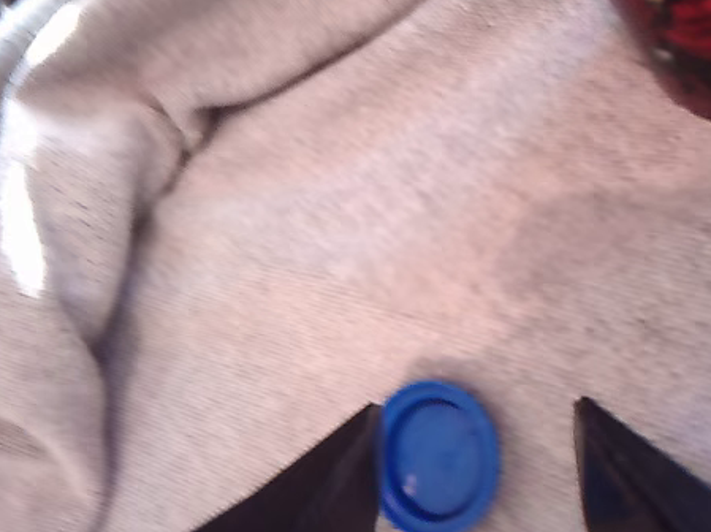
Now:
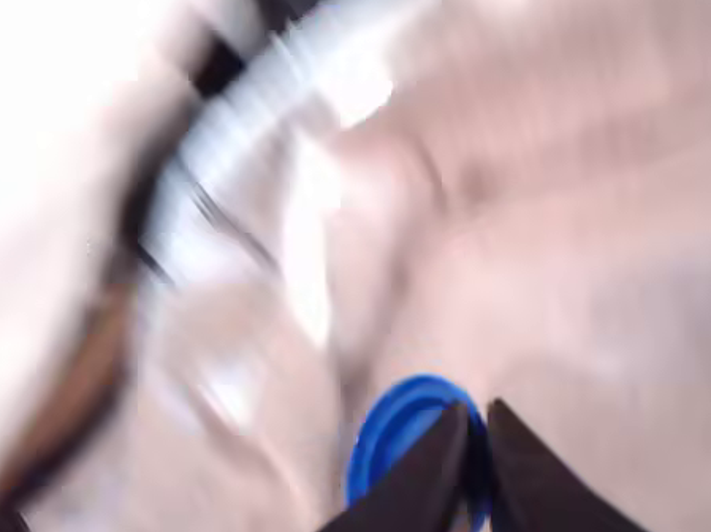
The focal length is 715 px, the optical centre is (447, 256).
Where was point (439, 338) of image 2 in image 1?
[231, 312]
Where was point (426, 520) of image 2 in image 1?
on the gripper
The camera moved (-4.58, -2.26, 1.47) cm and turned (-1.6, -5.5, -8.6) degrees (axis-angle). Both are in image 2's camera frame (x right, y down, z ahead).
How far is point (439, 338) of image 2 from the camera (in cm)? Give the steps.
Match in image 1: (231, 312)
Lens distortion: small
With the camera's turn undone = (231, 312) rotated by (1.6, 5.5, 8.6) degrees = (300, 264)
Disparity in x = 300 - 439 = -139 px
Pixels from centre = 300 - 447 = -147 px
Depth = (focal length * move right - pixels from centre * move ahead) / disparity = (715 * (-4.58) - (-147) * 1.47) / (-139) = (-3274.7 - (-216.09)) / (-139) = -3058.61 / (-139) = 22.0 cm
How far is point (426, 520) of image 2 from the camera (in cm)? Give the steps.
Match in image 1: it moves with the camera, so can't triangulate
Depth ≈ 8.9 cm
